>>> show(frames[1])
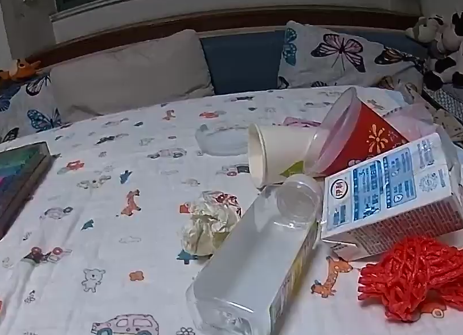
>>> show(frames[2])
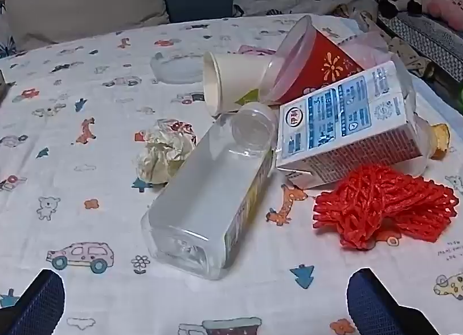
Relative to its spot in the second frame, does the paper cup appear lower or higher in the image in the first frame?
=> lower
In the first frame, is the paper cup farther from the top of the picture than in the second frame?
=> yes
